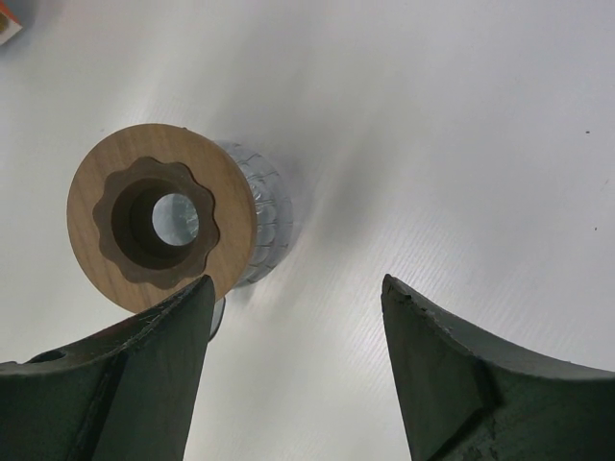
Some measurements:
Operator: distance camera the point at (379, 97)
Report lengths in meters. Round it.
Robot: 0.27 m.
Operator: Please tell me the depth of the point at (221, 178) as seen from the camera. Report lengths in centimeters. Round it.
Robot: 18 cm.
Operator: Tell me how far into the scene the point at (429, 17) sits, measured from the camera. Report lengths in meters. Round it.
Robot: 0.26 m.
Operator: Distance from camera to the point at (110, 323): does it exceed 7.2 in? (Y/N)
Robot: Y.
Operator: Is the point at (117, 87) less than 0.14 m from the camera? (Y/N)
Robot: N.
